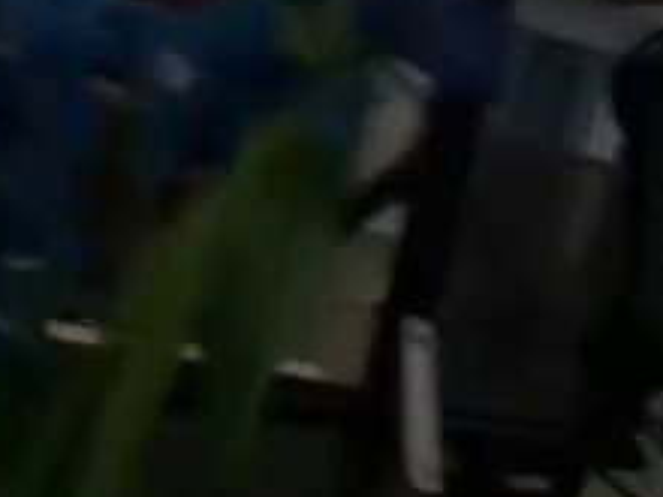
Q1. What's the distance between the spot at (x=501, y=390) and the spot at (x=411, y=335), in cm?
A1. The segment joining the spot at (x=501, y=390) and the spot at (x=411, y=335) has a length of 17.4 cm.

Q2. Distance from camera to the spot at (x=580, y=483): does it exceed 60 cm? True or false?
A2. true

Q3. Tell me the distance from the viewpoint to the spot at (x=450, y=167). Use cm.
A3. The distance between the lens and the spot at (x=450, y=167) is 79.6 cm.

Q4. how far away is the spot at (x=411, y=335) from the camera in this shot
Use cm.
A4. The depth at the spot at (x=411, y=335) is 80.4 cm.

Q5. In terms of distance from the camera, does the spot at (x=501, y=390) exceed the spot at (x=417, y=459)? True or false?
A5. true

Q6. What's the range from the camera to the spot at (x=393, y=290), in cm?
A6. The depth of the spot at (x=393, y=290) is 81.3 cm.

